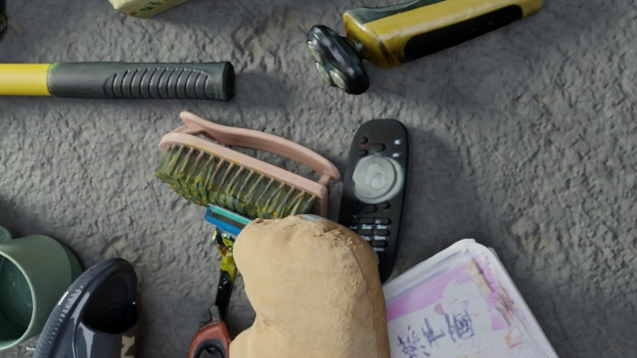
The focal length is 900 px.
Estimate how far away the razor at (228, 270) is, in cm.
73.0
